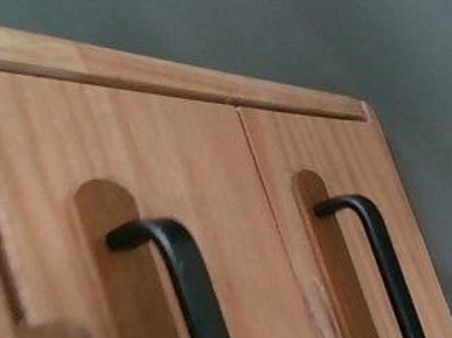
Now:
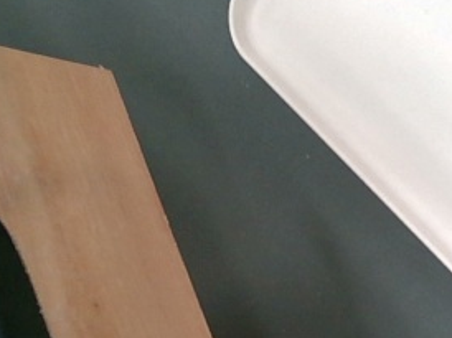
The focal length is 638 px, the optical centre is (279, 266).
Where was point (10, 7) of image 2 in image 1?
out of view
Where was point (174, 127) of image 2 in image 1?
out of view
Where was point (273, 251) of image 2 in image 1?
out of view
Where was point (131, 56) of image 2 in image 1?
out of view
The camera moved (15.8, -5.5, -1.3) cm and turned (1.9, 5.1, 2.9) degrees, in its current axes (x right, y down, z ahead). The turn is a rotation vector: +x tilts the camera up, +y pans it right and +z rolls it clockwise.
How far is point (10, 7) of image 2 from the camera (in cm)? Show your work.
Same point in image 1: out of view, so can't triangulate
Depth ≈ 48.6 cm
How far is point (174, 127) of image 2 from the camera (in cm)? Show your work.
Same point in image 1: out of view, so can't triangulate
Depth ≈ 42.9 cm
